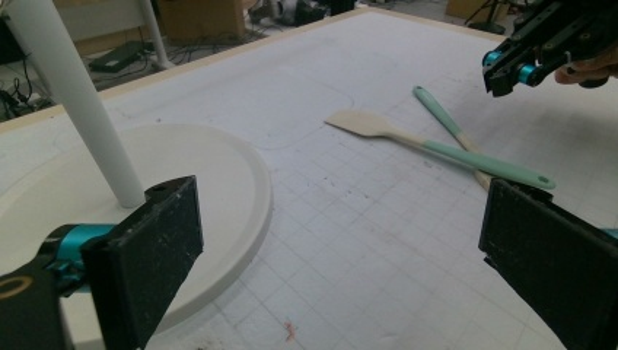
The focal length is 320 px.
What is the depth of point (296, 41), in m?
0.527
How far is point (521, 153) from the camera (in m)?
0.300
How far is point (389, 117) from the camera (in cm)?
34.8
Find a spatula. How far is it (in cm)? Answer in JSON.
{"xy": [359, 121], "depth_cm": 33.7}
